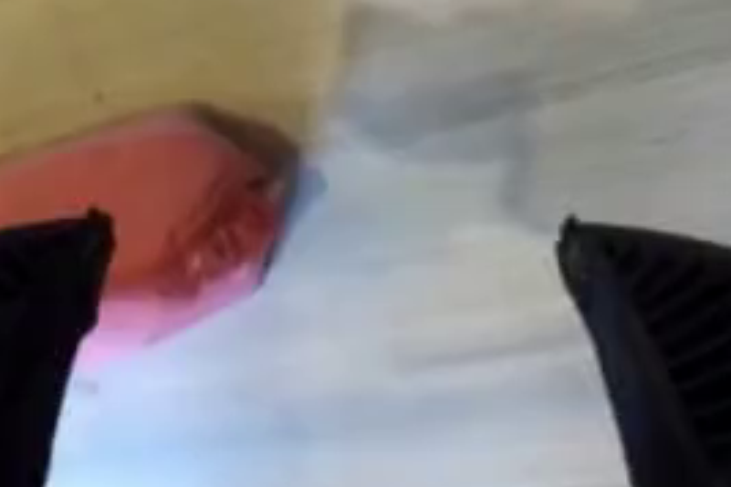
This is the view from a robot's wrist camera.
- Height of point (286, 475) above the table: 0 inches
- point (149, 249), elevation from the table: 3 inches
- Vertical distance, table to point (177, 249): 3 inches
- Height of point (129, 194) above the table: 2 inches
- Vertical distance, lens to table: 14 inches
